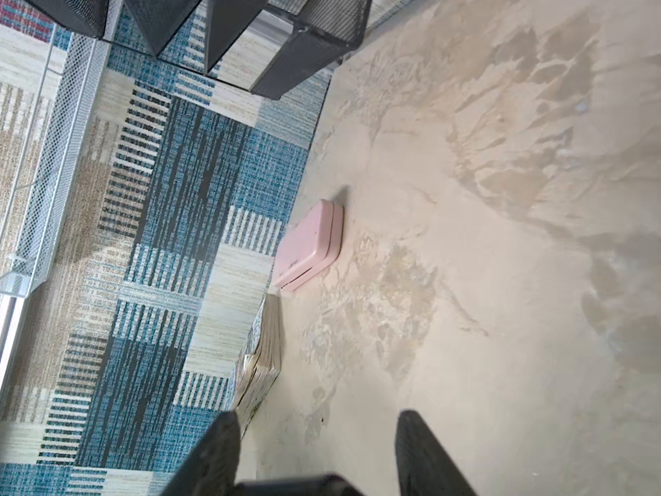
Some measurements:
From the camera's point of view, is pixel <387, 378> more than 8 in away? yes
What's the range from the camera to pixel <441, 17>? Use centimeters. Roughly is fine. Its depth is about 31 cm.
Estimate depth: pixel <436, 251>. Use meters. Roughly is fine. That's 0.24 m.
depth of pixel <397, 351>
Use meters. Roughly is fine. Somewhere near 0.25 m.
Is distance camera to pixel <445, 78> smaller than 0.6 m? yes
